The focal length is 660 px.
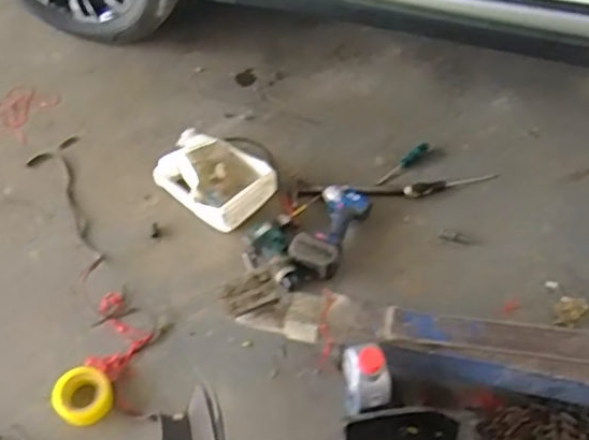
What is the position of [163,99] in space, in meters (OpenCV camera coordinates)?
(-0.405, -0.374, 2.040)

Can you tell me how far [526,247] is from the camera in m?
1.679

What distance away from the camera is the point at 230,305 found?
1.383 metres

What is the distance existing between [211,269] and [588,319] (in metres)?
0.900

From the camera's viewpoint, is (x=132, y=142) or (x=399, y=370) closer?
(x=399, y=370)

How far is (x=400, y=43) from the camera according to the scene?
2.188 meters

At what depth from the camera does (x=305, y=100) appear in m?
2.012

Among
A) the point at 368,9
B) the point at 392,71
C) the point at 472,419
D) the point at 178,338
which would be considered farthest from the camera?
the point at 392,71

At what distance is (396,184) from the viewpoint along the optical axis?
177.1 cm

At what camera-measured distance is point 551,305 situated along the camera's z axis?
157.9cm

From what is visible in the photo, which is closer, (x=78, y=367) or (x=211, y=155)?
(x=78, y=367)

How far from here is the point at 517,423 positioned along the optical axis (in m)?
1.391

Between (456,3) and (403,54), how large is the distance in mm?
575

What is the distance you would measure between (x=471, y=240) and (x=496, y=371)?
1.373 ft

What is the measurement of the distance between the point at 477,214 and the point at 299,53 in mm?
787

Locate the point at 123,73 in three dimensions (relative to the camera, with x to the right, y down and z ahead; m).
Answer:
(-0.552, -0.471, 2.112)

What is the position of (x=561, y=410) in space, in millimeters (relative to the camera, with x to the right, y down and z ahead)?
(552, 396, 1398)

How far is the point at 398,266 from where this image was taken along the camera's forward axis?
161.3cm

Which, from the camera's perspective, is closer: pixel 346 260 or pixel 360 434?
pixel 360 434

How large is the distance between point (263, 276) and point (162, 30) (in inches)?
42.73

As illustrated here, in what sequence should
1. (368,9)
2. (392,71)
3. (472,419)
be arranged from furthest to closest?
(392,71) → (368,9) → (472,419)

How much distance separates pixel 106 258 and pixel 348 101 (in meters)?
0.863

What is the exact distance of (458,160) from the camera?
185.3 cm
